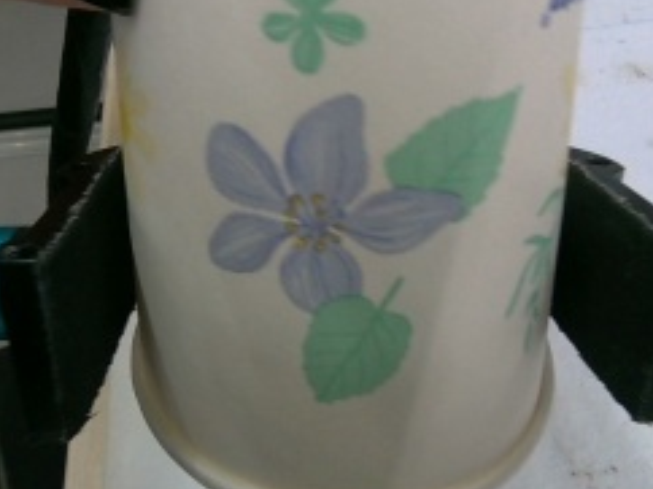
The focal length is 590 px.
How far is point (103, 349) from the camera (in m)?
0.091
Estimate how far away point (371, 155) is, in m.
0.069
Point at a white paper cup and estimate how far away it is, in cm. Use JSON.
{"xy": [346, 36], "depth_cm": 6.5}
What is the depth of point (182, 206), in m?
0.078
